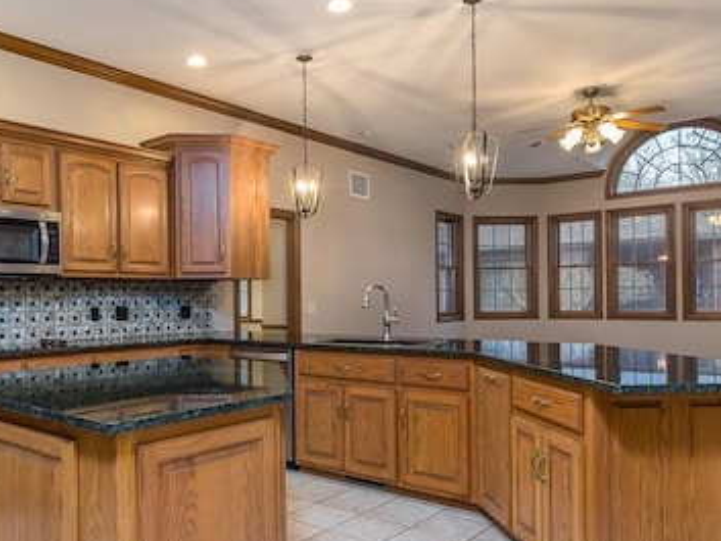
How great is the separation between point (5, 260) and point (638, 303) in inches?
301

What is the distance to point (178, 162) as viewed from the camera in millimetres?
4721

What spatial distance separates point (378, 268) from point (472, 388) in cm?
393

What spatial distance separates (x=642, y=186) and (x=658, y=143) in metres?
0.54

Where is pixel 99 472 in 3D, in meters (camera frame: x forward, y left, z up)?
(1.49, 0.65, -0.51)

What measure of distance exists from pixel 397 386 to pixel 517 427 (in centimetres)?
91

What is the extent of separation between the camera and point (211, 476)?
1690 mm

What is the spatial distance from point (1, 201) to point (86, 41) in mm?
1246

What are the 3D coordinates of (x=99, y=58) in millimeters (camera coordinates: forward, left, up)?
(4351, 1850, 1492)

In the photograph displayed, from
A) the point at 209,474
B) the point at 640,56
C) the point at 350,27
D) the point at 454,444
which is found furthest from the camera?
the point at 640,56

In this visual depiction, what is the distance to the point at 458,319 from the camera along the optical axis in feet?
29.6

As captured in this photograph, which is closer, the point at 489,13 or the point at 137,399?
the point at 137,399

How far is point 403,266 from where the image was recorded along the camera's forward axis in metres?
7.76

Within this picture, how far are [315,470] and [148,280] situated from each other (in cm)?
191

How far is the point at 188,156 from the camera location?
4741mm

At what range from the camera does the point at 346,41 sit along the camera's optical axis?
4.40m

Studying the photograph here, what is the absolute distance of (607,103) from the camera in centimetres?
626

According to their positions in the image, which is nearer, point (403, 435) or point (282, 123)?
point (403, 435)

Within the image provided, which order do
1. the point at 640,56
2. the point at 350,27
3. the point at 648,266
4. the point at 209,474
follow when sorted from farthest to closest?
the point at 648,266
the point at 640,56
the point at 350,27
the point at 209,474

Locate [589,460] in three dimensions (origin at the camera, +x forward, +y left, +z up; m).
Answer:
(2.42, -0.83, -0.70)

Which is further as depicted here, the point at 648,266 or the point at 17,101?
the point at 648,266

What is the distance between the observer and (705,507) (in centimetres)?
243

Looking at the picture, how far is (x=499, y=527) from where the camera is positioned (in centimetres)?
325
